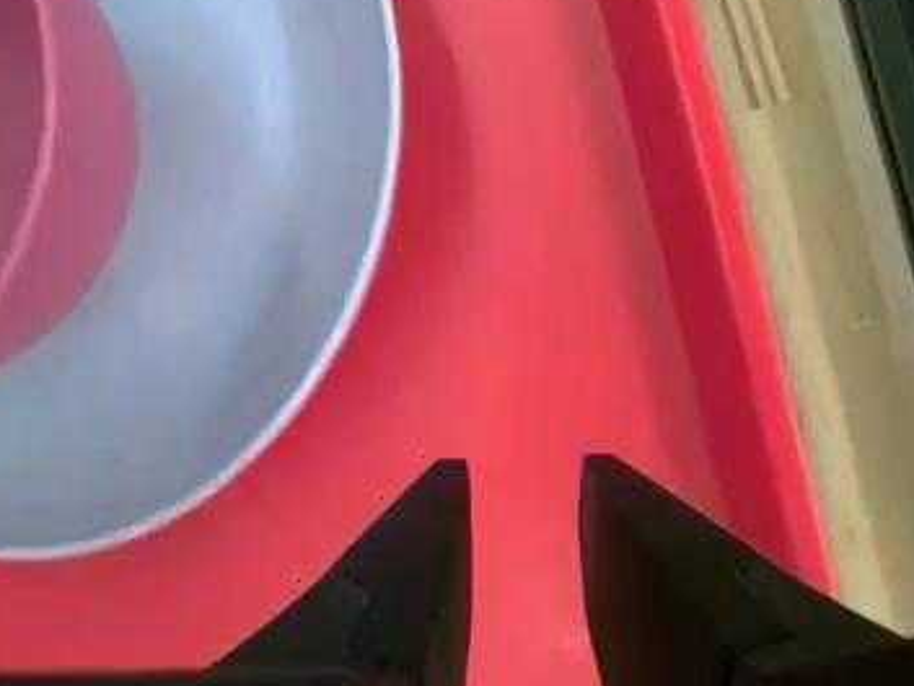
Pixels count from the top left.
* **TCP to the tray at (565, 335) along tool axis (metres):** 0.133
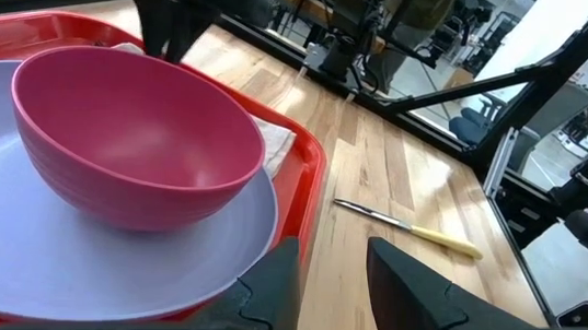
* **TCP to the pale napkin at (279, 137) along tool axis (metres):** 0.352
